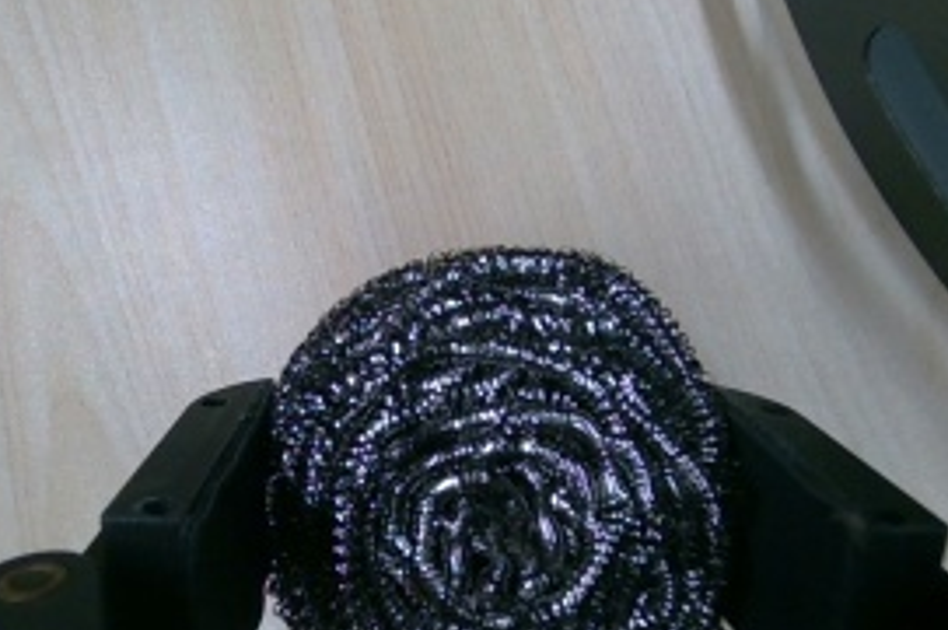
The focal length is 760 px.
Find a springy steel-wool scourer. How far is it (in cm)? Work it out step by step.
Position in the image: (494, 491)
Edge pixels: (267, 500), (722, 500)
Size in the image = 722 - 267 = 455 px
Real size: about 4.4 cm
Distance = focal length * real size / size in the image = 760 * 4.4 / 455 = 7.3 cm
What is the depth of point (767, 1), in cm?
14.9
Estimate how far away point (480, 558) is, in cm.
6.8
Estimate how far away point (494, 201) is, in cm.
15.3
